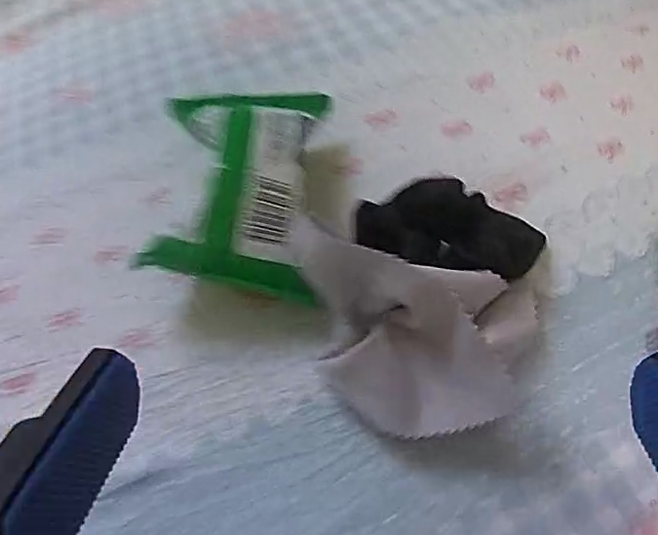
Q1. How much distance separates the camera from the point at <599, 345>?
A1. 22.1 cm

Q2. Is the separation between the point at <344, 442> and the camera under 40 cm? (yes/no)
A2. Yes

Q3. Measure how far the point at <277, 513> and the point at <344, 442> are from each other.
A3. 3.6 cm

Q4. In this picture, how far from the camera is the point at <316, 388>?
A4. 22.6 cm

